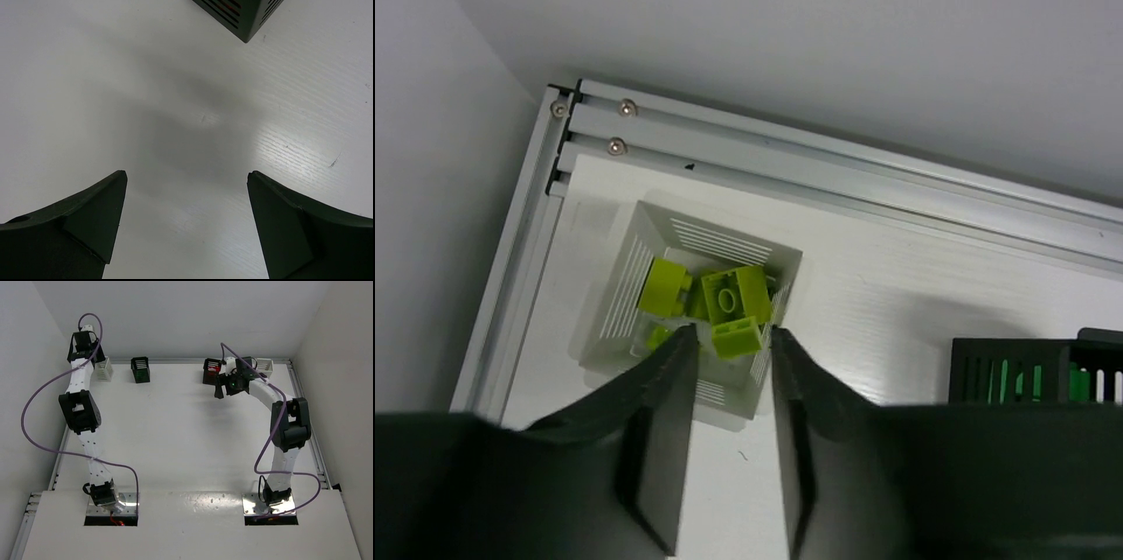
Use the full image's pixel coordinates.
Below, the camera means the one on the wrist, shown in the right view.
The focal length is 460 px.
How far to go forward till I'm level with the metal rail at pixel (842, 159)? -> 196 mm from the fingertips.
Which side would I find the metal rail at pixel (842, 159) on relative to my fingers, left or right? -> Hmm, right.
